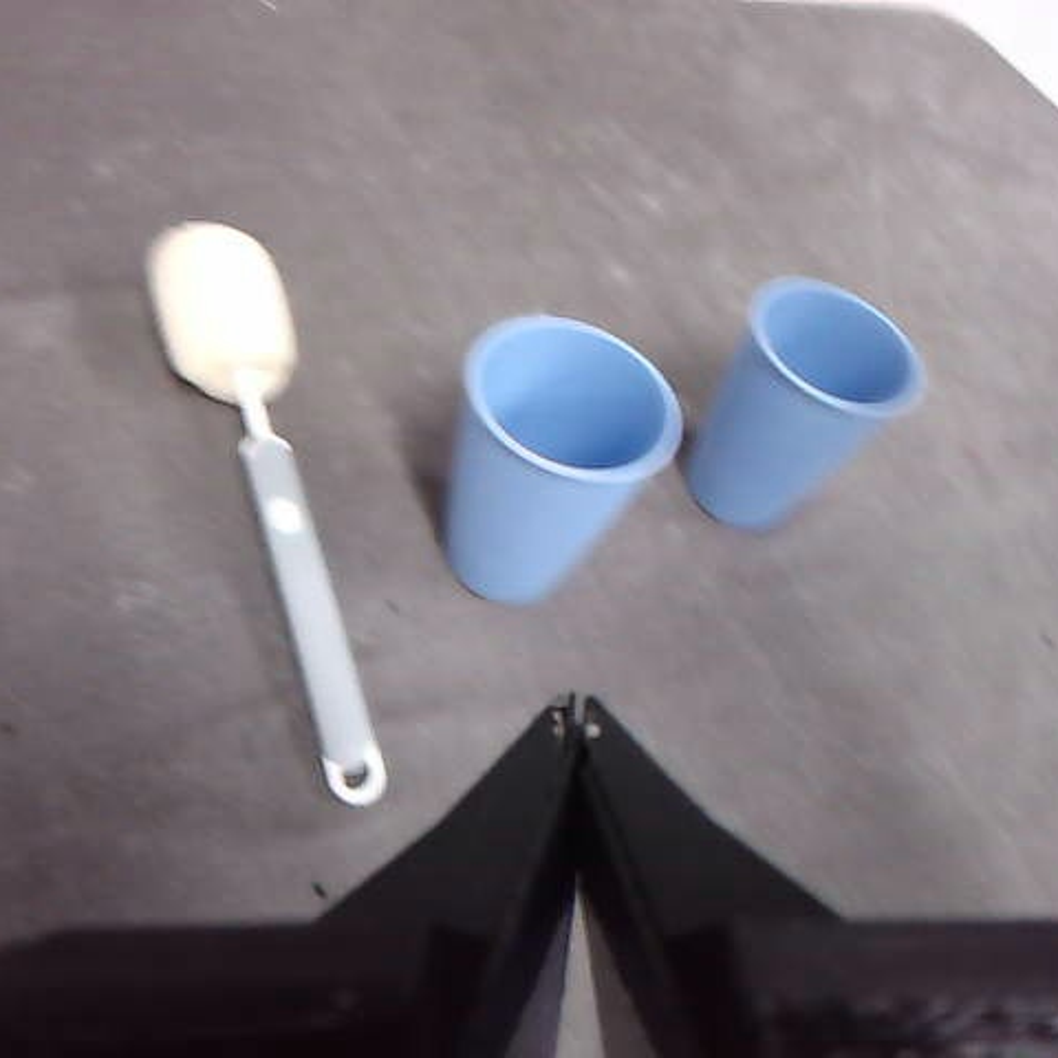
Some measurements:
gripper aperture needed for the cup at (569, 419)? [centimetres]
7.7 centimetres.
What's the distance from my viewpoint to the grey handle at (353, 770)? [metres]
0.375 metres.
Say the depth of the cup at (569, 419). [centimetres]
43.4 centimetres.
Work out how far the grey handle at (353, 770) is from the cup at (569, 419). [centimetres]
17.0 centimetres.
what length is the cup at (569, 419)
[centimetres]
11.7 centimetres.
